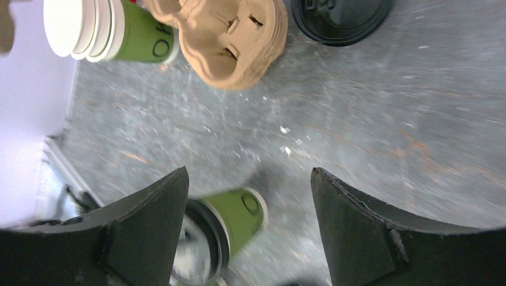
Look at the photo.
Under 0.066 m from my fingertips to the lidded green cup located at (235, 217)? Yes or no?
=> no
